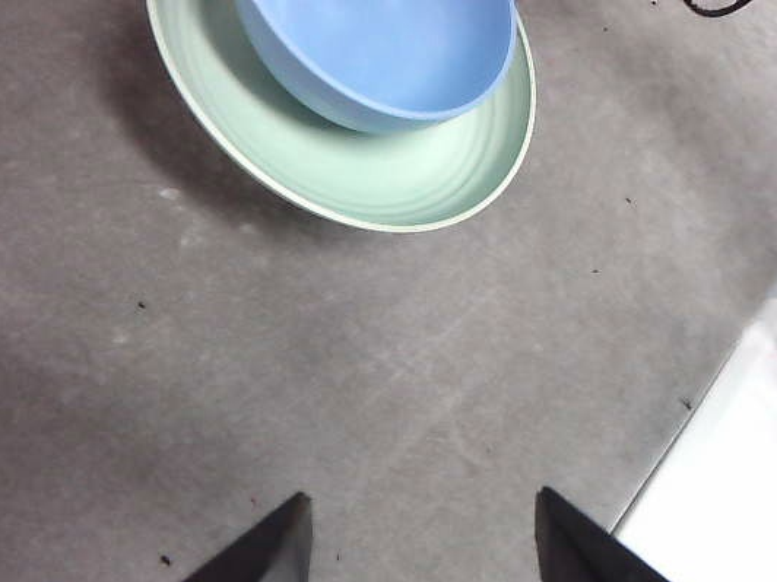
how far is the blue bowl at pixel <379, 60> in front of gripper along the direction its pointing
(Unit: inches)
Approx. 12.4 inches
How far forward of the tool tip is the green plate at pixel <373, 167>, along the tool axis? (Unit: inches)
Approx. 11.6 inches
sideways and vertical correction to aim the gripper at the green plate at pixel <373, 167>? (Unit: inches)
1.2 inches to the left, then 1.4 inches up
